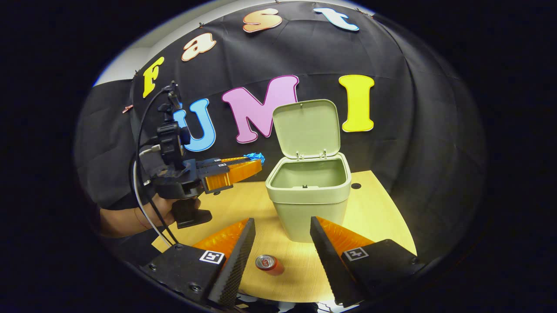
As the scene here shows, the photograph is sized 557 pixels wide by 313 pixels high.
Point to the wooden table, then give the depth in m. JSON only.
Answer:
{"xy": [378, 217], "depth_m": 0.381}

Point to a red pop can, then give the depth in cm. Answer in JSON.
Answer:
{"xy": [269, 264], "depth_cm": 24.3}

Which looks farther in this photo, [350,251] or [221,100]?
[221,100]

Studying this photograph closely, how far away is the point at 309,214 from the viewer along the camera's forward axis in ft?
0.972

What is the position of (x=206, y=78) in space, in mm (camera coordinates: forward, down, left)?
(490, -444, 334)

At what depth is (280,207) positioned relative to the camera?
0.312 metres

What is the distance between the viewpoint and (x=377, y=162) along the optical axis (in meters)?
0.628

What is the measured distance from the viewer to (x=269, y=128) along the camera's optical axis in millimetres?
609

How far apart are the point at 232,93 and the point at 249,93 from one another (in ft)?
0.261

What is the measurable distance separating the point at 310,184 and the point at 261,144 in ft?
1.035

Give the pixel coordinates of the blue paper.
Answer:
(255,156)

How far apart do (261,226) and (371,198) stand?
483 millimetres

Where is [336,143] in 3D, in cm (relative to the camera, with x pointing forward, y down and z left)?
(39.2, -6.3, -17.3)

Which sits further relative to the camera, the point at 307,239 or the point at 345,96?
the point at 345,96

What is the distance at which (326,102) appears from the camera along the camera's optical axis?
0.332 m

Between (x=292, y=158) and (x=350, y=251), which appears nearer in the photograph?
(x=350, y=251)

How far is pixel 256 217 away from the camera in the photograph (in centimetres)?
56.9

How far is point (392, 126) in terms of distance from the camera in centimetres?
49.4

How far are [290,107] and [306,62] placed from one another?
0.929 ft

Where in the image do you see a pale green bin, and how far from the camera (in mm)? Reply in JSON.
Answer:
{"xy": [308, 204], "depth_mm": 280}

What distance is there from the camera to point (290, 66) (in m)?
0.435
